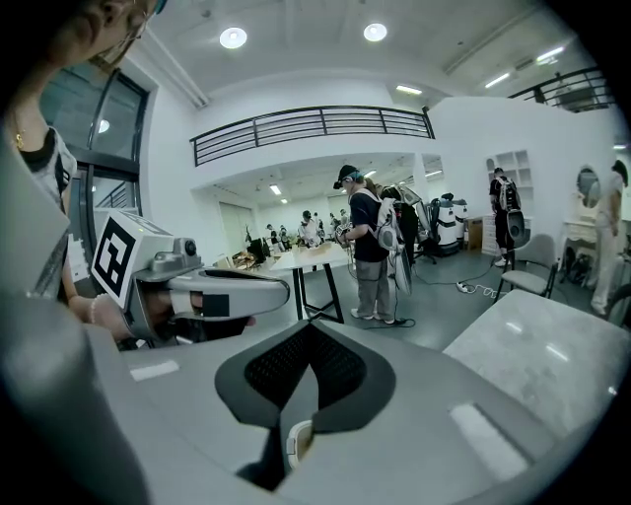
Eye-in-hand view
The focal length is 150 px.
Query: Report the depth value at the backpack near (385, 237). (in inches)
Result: 42.0
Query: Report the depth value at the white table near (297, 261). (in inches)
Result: 53.5
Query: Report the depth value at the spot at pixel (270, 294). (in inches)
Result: 4.9
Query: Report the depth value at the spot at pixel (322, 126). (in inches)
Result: 108.6
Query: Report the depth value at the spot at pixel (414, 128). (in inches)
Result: 112.1
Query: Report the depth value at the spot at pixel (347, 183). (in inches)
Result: 48.1
